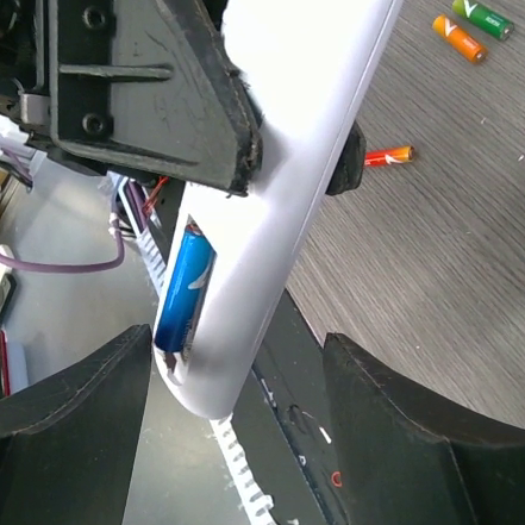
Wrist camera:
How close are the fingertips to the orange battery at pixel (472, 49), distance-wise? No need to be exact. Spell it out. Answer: Twenty-five centimetres
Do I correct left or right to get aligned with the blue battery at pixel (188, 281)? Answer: Left
